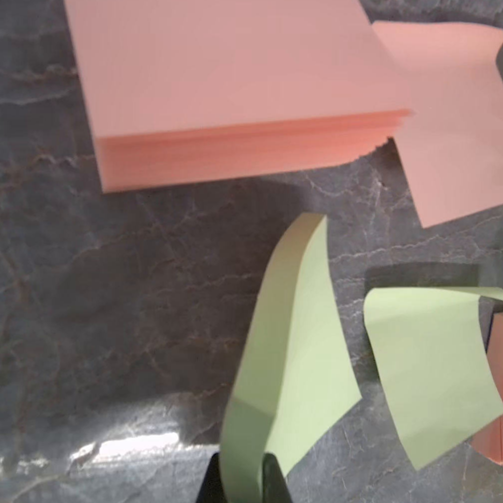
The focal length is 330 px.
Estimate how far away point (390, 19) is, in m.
0.12
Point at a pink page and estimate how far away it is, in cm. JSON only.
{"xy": [470, 161], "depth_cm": 12.9}
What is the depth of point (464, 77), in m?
0.14
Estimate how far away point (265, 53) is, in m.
0.08
